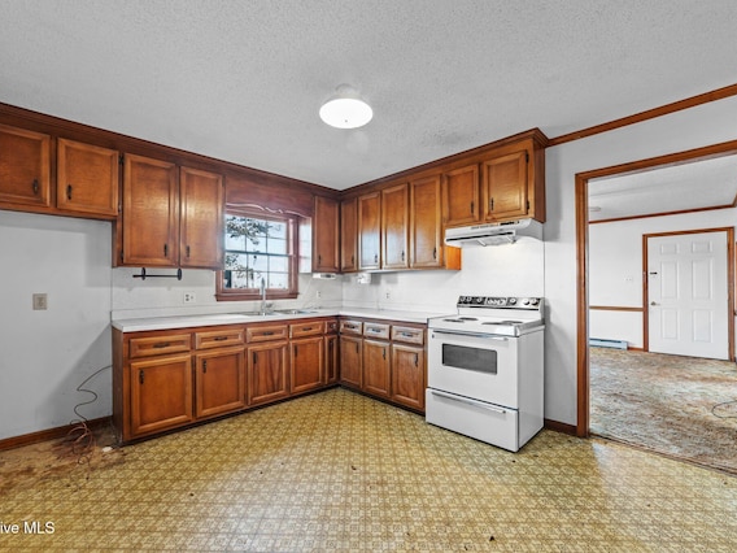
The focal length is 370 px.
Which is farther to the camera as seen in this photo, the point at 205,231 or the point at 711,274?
the point at 711,274

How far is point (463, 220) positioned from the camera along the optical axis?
3.56 metres

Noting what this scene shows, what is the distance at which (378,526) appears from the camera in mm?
1922

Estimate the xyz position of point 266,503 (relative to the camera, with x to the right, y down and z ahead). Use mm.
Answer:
(-587, 1296, 2101)

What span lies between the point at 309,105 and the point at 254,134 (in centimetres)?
69

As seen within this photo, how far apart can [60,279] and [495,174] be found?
3.76 meters

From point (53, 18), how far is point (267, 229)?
275 cm

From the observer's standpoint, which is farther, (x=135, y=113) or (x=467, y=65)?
(x=135, y=113)

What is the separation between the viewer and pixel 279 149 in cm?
336

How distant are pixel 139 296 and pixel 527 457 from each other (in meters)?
3.49

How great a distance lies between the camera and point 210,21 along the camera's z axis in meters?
1.74

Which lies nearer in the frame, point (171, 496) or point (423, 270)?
point (171, 496)

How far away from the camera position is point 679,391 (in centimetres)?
439

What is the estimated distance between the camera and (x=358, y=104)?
2.25 meters

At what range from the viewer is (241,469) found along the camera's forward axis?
2460mm

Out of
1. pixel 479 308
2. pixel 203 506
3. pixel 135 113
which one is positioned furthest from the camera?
pixel 479 308

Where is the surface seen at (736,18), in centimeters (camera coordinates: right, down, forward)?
(174, -122, 184)

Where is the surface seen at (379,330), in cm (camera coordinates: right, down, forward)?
(11, 56, 384)

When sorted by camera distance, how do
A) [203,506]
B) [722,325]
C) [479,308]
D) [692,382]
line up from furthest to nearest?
[722,325] → [692,382] → [479,308] → [203,506]

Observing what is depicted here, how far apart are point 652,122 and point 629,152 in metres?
0.22

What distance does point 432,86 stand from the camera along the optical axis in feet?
7.70

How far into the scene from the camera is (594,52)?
6.72 feet

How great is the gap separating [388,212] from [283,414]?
94.9 inches
